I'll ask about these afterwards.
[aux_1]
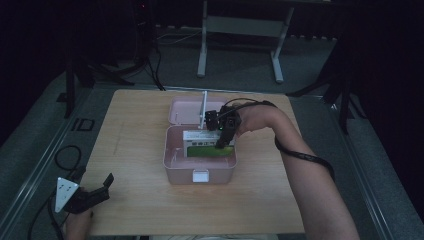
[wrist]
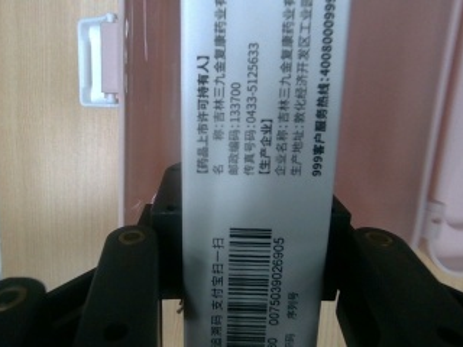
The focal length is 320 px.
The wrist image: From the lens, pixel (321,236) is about 7.3 centimetres away.
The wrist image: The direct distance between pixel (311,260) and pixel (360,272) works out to 1.0 centimetres.
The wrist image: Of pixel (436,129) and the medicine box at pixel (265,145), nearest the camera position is the medicine box at pixel (265,145).
